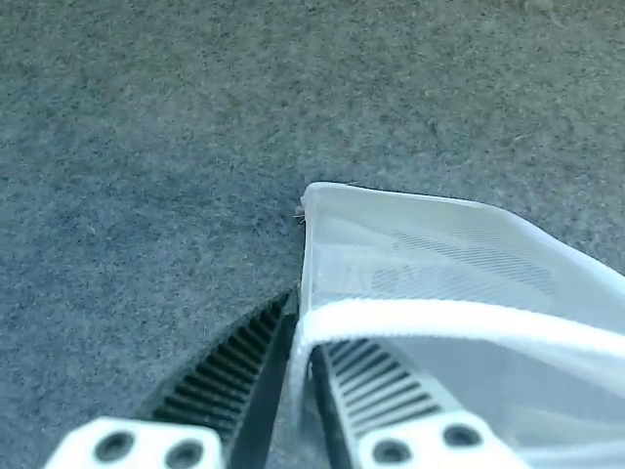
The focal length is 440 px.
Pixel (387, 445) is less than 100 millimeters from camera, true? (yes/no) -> yes
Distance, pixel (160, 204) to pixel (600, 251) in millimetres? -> 283 millimeters
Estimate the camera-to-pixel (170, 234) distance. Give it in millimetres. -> 282 millimeters
